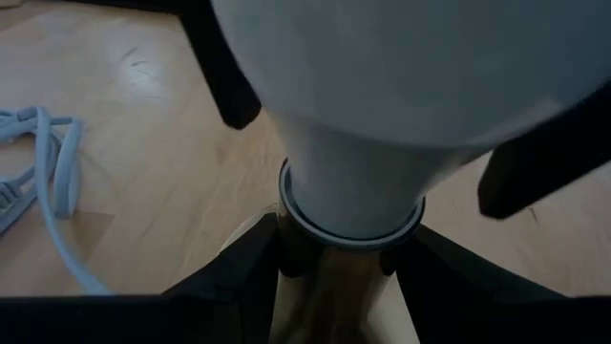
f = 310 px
Operator: As seen in the photo, which lies farther from the camera: the socket stem near (297,258) or the white frosted lightbulb near (401,86)?
Robot: The socket stem.
Operator: As seen in the photo, which lies farther from the camera: the surface at (399,118) or the surface at (153,177)?
Robot: The surface at (153,177).
Operator: As seen in the photo, which lies farther from the camera: the surface at (291,278) or the surface at (474,258)?
Robot: The surface at (291,278).
